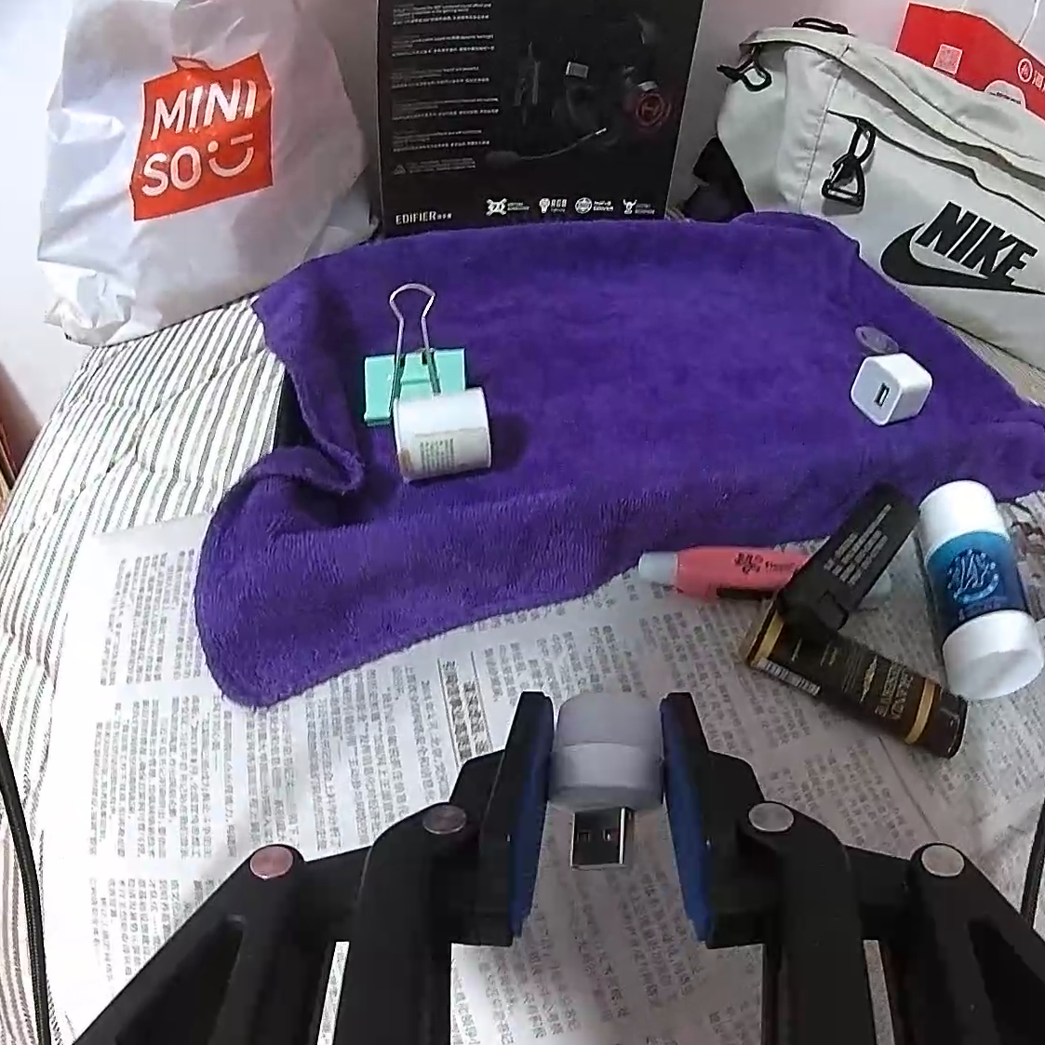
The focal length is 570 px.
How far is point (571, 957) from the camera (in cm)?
11.3
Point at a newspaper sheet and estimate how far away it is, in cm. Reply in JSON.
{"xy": [609, 1020], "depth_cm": 10.3}
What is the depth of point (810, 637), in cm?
16.3
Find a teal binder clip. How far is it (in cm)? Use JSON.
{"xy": [423, 373], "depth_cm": 21.0}
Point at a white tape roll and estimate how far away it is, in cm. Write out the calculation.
Pixel: (438, 432)
Edge pixels: (395, 442), (489, 426)
Apparent size = √((489 - 395)² + (442 - 426)²) = 95 px
Actual size ≈ 3.2 cm
Distance from the camera = focal length × actual size / apparent size = 570 × 3.2 / 95 = 19.2 cm
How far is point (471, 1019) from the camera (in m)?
0.100
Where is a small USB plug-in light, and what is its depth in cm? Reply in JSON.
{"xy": [599, 831], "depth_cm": 10.3}
